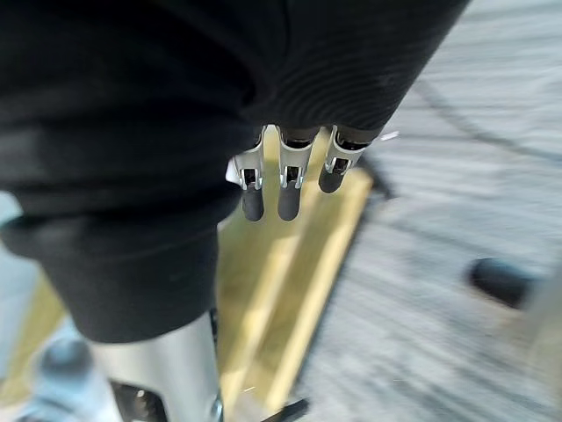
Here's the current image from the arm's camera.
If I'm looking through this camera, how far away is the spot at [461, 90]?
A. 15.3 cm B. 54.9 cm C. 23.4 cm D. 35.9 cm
B.
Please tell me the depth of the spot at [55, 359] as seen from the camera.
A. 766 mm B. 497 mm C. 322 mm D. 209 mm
C.
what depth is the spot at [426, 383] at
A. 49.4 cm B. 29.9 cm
A.
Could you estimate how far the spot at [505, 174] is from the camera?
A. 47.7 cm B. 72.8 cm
A.
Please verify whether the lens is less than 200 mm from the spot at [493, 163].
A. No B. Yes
A.
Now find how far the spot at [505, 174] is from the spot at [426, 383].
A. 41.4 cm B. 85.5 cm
A.
